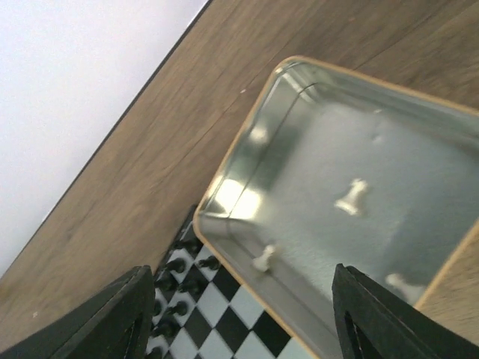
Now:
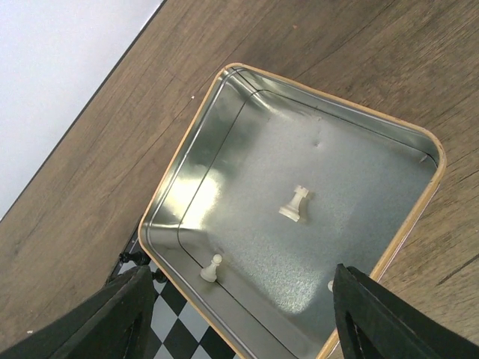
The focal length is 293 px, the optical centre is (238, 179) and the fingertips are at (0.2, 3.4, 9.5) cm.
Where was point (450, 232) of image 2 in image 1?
out of view
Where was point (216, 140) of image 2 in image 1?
[269, 134]
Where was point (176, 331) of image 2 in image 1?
[227, 317]
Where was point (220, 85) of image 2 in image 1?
[277, 78]
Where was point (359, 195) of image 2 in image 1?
[421, 190]
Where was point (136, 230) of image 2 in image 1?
[188, 219]
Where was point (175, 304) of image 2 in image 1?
[227, 291]
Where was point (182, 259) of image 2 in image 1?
[234, 248]
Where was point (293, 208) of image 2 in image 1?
[349, 201]
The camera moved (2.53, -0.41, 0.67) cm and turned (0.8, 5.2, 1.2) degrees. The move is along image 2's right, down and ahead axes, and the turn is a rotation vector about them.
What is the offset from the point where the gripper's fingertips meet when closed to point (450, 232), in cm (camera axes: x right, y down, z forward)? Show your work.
In image 1: out of view, so can't triangulate
Depth ≈ 19.2 cm
Right of the camera ≈ 14.2 cm
Down from the camera ≈ 3.6 cm
Offset = (right, down, depth) - fingertips = (14.2, 3.6, 19.2) - (0.2, 3.4, 9.5) = (14.0, 0.2, 9.7) cm
Is that point where the fingertips would close? no
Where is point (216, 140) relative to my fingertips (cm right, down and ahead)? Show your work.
In image 1: (269, 134)
Lens distortion: small
Corrected for the turn = (269, 134) rotated by (-0.8, -5.2, -1.2) degrees = (241, 138)
Parallax in x = 241 - 216 = 25 px
Pixels from centre = 241 - 238 = 3 px
Depth = (focal length × move right - pixels from centre × move ahead) / parallax = (293 × 2.53 - 3 × 0.67) / 25 = (741.29 - 2.01) / 25 = 739.28 / 25 = 29.6 cm
Right of the camera = (x - centre x) × depth / focal length = (216 - 238) × 29.6 / 293 = -2.2 cm
Down from the camera = (y - centre y) × depth / focal length = (140 - 179) × 29.6 / 293 = -3.9 cm
Offset = (right, down, depth) - fingertips = (-2.2, -3.9, 29.6) - (0.2, 3.4, 9.5) = (-2.4, -7.3, 20.1) cm
Is that point where the fingertips would close? no
